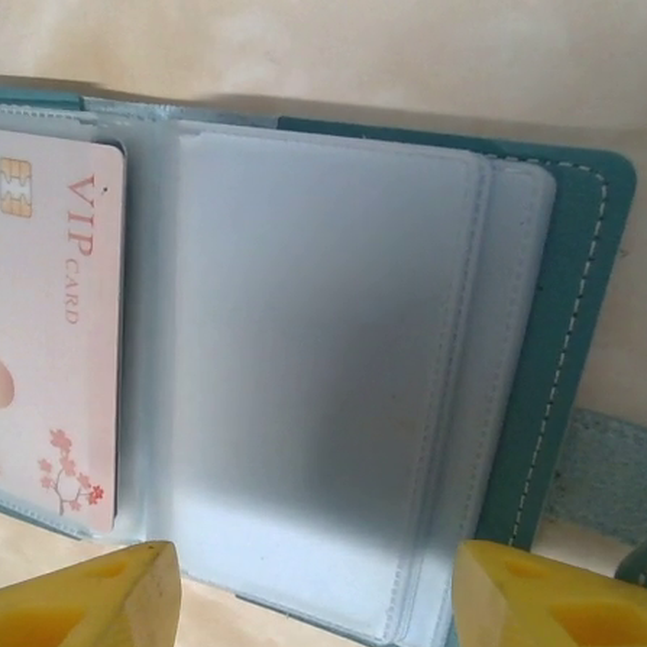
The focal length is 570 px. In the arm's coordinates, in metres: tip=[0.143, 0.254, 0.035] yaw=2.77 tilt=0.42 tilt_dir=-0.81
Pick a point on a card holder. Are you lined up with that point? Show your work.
Card holder: pixel (573, 290)
Going straight down, the gripper lands at: (356, 504)
Offset right in the image ≈ 0.035 m
Offset up in the image ≈ 0.044 m
Image right, in the arm's axes = (cos(yaw), sin(yaw)) = (cos(2.77), sin(2.77)) = (-0.932, 0.363)
Image up, in the arm's axes = (-sin(yaw), cos(yaw)) = (-0.363, -0.932)
Move = offset right × image right + offset up × image up = 0.035 × (-0.932, 0.363) + 0.044 × (-0.363, -0.932) = (-0.049, -0.028) m
Goal = tip + move = (0.143, 0.254) + (-0.049, -0.028) = (0.094, 0.226) m
Length of the move = √((-0.049)² + (-0.028)²) = 0.056 m
Lined up (within 0.02 m)? 0.056 ≥ 0.02, so no
